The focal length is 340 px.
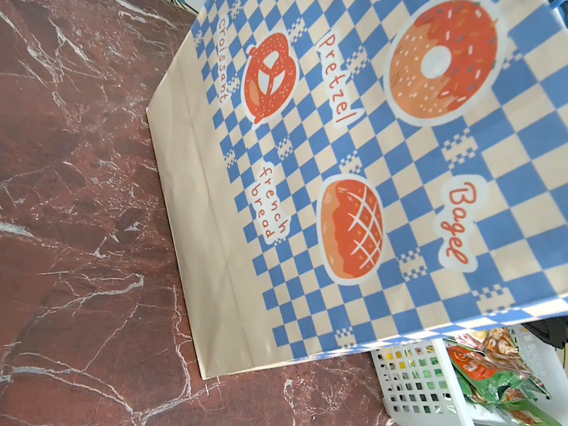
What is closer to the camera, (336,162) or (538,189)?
(538,189)

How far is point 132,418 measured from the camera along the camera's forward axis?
0.236 m

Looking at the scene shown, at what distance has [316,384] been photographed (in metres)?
0.375

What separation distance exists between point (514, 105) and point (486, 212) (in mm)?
38

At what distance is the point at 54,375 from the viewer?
0.693 ft

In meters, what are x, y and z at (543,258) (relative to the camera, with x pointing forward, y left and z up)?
(0.147, -0.089, -0.016)

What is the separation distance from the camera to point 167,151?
13.41 inches

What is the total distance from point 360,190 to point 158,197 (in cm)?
22.0

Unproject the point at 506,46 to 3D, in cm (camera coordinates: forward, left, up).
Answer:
(16.1, -8.0, 5.8)

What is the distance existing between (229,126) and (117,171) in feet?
0.431

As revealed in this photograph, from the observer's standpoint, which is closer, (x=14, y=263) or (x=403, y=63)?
(x=403, y=63)

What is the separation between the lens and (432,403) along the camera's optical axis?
0.371 m

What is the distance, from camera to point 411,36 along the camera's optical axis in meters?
0.185

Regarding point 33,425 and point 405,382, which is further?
point 405,382

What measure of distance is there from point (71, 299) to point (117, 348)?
0.053 meters

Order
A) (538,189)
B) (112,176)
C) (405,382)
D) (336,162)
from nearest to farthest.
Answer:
(538,189)
(336,162)
(112,176)
(405,382)

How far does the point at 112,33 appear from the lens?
15.50 inches

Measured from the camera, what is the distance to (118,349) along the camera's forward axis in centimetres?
24.9

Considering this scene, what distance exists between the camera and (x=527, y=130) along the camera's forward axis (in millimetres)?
154

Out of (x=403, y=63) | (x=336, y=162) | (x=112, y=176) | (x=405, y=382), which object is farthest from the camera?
(x=405, y=382)

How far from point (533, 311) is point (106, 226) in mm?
287

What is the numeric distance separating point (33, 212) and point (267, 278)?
0.199m

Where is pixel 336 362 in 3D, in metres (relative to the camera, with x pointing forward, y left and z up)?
(0.410, -0.057, -0.162)
